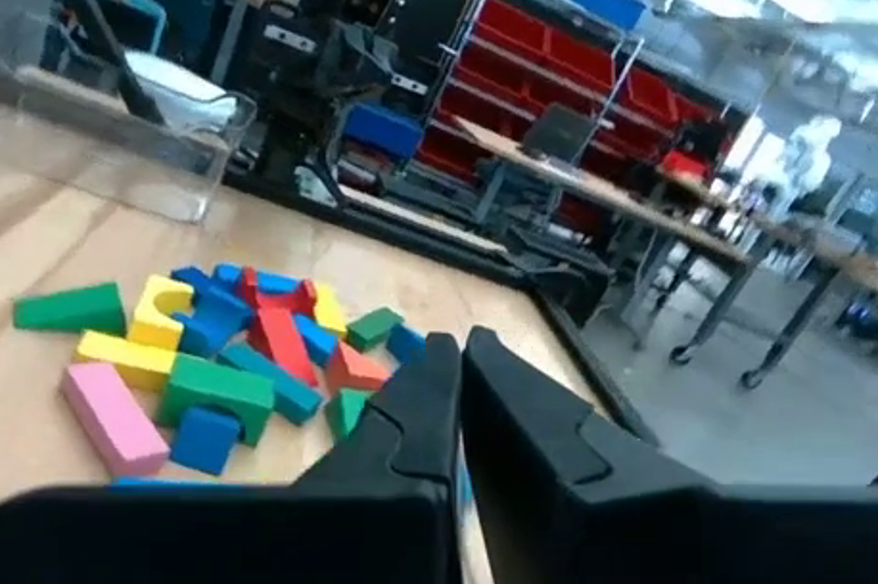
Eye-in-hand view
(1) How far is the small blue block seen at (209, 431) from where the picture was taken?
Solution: 324mm
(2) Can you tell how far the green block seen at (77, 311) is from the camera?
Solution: 379mm
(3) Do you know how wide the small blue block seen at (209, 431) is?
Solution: 28mm
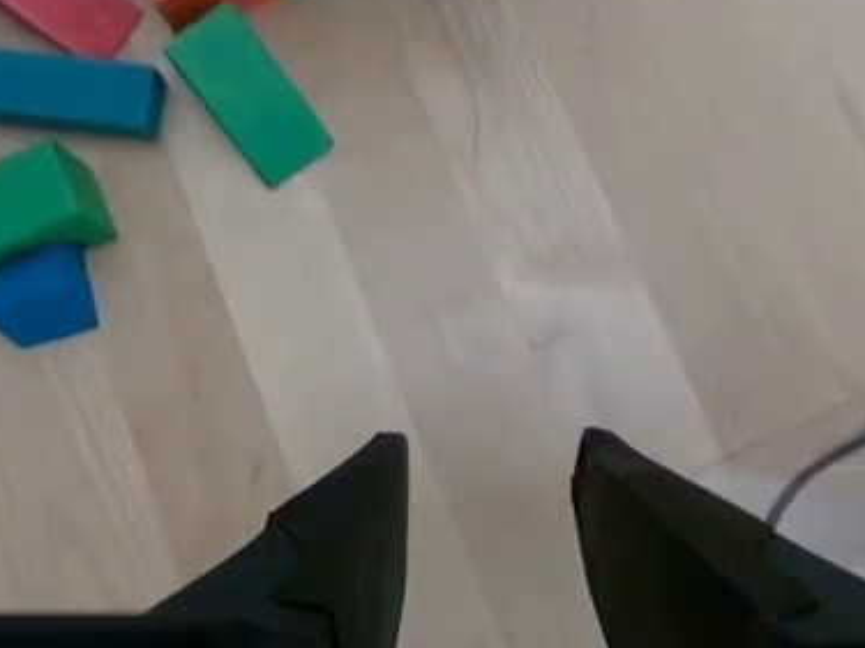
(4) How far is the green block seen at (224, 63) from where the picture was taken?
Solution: 260mm
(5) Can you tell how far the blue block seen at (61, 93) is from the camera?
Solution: 265mm
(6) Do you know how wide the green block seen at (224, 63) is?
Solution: 28mm
